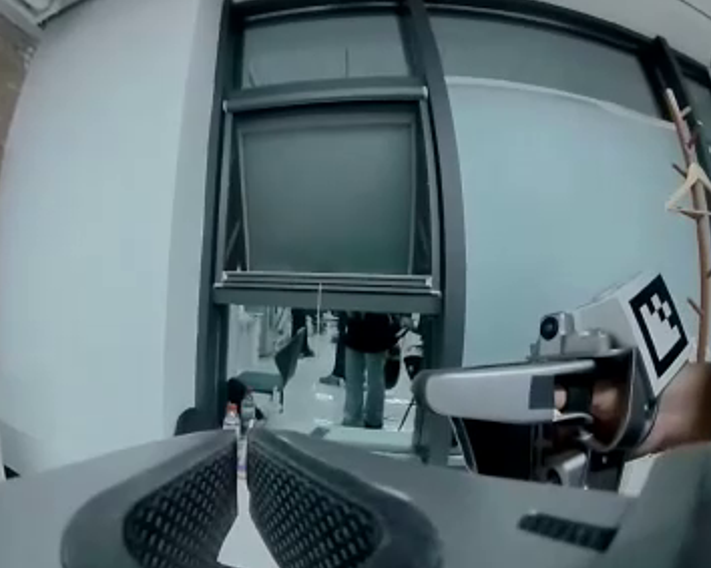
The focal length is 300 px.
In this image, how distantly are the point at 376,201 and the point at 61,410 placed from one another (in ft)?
5.072

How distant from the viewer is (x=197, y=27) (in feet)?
2.910

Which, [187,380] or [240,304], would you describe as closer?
[187,380]

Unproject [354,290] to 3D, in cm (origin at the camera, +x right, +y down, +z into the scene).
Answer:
(-0.2, 2.2, 111.5)

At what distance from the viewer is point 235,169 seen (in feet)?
3.892

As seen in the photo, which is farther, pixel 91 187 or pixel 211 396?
pixel 211 396

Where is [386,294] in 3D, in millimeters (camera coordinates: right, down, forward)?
(111, 35, 1118)

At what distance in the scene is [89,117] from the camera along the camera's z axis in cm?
80.9

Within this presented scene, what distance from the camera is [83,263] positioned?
0.772 meters

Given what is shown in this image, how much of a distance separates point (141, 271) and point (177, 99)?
0.636m

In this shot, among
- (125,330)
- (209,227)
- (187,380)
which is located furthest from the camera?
(209,227)

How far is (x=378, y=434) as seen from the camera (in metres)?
1.261

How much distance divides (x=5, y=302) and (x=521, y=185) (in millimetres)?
2296

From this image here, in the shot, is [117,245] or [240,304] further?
[240,304]

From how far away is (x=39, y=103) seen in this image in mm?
799

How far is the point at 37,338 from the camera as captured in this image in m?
0.739

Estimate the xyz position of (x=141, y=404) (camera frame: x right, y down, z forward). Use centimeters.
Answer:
(-65.6, 40.2, 76.0)

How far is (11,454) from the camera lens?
679 millimetres

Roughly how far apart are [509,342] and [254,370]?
110.8cm

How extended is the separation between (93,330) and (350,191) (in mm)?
1148

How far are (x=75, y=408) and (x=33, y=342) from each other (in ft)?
1.159

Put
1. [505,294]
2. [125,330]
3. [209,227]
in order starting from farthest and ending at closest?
1. [505,294]
2. [209,227]
3. [125,330]

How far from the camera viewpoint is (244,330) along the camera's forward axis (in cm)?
136.6
